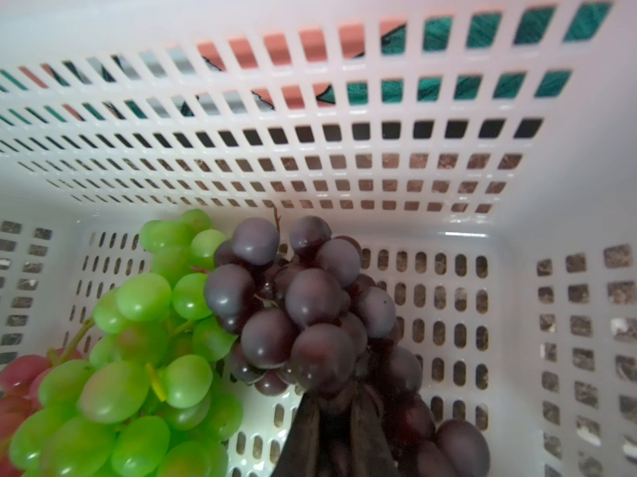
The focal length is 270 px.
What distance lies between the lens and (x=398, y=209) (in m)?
0.124

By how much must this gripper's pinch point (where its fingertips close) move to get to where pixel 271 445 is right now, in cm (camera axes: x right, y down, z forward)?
(-2.9, 4.4, 4.0)

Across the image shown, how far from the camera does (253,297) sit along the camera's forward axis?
10.5 cm

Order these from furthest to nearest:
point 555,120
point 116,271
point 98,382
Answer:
point 116,271 > point 98,382 > point 555,120

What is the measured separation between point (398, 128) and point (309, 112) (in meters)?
0.029

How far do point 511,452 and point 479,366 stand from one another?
0.111 feet

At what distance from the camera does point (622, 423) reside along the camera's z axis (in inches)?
2.97

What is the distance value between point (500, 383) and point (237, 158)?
14.9 cm

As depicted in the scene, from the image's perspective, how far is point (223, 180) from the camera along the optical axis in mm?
128

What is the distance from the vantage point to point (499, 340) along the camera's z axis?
0.121m

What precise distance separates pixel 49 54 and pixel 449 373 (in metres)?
0.184

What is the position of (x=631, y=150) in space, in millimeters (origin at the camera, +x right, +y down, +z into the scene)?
(82, -22, 66)

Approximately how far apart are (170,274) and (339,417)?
0.095 m

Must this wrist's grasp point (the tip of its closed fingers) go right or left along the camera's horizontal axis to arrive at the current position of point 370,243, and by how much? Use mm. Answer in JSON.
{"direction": "right", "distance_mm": 22}

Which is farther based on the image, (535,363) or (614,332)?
(535,363)

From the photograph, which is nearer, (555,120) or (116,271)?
(555,120)

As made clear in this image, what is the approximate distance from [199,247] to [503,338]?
0.149m

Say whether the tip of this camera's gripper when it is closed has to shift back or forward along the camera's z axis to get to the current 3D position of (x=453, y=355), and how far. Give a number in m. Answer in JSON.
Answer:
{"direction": "forward", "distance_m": 0.029}

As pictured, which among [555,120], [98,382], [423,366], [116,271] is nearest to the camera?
[555,120]

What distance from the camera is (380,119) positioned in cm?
8.4

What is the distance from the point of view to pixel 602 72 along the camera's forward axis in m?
0.060

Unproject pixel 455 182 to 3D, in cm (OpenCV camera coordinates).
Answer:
(5.4, -2.0, 10.3)

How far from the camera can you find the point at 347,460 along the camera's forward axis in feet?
0.227

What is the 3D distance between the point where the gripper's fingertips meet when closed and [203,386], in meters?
0.051

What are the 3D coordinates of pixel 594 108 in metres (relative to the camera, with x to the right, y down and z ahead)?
(0.072, -0.032, 0.067)

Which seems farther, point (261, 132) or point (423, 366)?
point (423, 366)

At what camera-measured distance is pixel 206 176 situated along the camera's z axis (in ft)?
0.421
